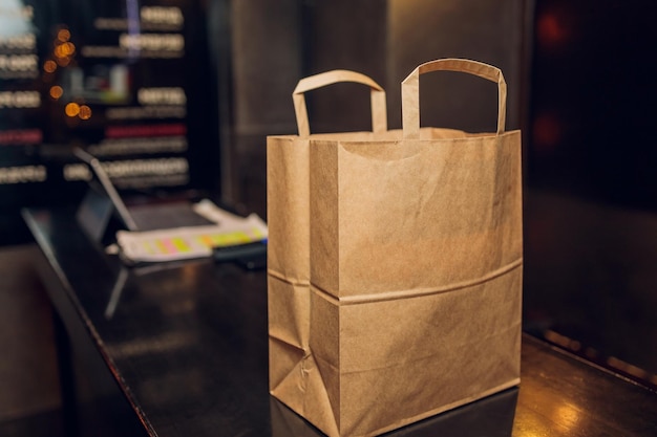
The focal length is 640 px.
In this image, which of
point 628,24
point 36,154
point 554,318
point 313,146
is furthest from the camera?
point 36,154

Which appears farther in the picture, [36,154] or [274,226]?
[36,154]

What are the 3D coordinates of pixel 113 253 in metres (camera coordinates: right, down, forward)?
(-0.53, 0.09, 1.59)

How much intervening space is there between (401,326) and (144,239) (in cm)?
110

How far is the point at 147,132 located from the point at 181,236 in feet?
5.11

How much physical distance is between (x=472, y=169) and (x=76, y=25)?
2602 millimetres

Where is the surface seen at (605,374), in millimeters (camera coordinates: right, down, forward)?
(374, 212, 864)

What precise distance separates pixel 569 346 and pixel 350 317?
1.64m

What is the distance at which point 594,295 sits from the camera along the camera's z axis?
1.99 m

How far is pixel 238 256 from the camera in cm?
146

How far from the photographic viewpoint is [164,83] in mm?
3080

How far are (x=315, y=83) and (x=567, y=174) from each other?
1532mm

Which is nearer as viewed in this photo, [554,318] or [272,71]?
[554,318]

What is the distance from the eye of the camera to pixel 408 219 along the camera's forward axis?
667 mm

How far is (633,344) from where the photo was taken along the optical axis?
1878 mm

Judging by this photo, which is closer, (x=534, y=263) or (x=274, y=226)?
(x=274, y=226)

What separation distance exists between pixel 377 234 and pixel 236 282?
2.39ft

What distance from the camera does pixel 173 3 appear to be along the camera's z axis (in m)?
3.05

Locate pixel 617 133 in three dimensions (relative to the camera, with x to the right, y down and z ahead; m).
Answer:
(0.84, -0.25, 1.86)

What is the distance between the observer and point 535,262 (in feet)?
7.18

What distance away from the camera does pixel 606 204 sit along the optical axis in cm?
193

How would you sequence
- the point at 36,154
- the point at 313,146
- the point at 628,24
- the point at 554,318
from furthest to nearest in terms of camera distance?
the point at 36,154, the point at 554,318, the point at 628,24, the point at 313,146

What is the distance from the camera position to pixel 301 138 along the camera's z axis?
2.38 feet
